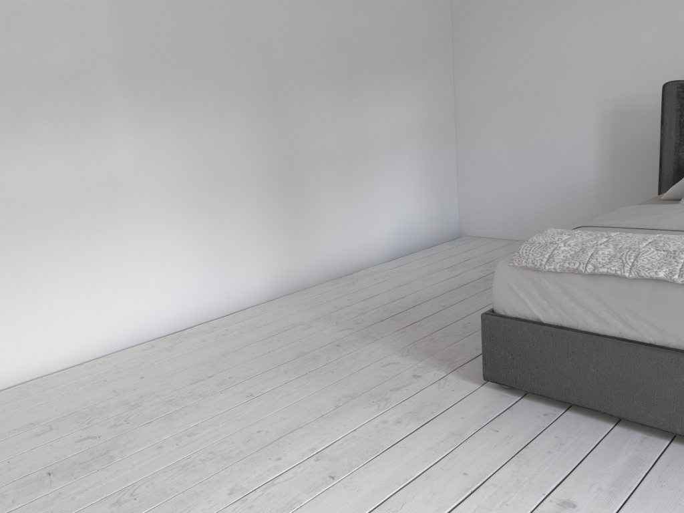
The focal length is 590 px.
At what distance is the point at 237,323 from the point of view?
11.2 ft

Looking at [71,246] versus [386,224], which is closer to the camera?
[71,246]

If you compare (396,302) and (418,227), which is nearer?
(396,302)

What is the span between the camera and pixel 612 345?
6.42ft

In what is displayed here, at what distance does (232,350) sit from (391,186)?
2.15 meters

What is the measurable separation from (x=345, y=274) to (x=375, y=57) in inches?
63.8

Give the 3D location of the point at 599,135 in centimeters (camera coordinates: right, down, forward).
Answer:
(188, -87, 432)

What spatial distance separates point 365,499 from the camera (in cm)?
174

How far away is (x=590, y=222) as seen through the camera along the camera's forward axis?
274cm

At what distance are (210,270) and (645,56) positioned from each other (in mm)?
3208

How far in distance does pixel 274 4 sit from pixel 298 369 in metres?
2.31

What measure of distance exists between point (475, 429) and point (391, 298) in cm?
161

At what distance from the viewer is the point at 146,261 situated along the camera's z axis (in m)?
3.25

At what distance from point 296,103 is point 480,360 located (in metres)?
2.12

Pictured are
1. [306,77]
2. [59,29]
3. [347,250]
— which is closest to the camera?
[59,29]

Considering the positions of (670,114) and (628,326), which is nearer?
(628,326)

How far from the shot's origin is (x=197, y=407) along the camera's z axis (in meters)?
2.40

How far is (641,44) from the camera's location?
4.00 meters

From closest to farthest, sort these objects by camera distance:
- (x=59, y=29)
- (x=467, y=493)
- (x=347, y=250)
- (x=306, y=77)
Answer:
1. (x=467, y=493)
2. (x=59, y=29)
3. (x=306, y=77)
4. (x=347, y=250)

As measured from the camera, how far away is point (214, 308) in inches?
141

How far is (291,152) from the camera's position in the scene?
153 inches

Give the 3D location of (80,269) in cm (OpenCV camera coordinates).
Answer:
(-132, 8, 300)

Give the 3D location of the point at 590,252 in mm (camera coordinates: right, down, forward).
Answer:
(853, -6, 2031)
